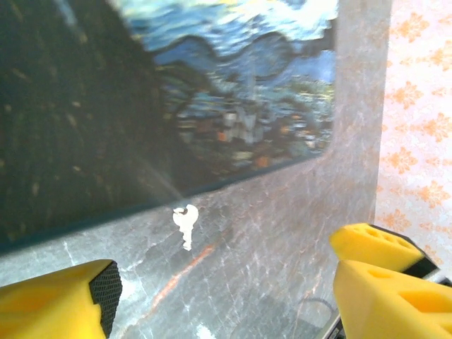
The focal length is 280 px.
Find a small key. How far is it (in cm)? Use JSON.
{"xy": [184, 217], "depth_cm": 17.0}
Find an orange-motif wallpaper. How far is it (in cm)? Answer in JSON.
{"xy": [414, 176], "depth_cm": 59.6}
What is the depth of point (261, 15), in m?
0.084
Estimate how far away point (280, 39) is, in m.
0.094
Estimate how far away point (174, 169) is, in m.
0.064
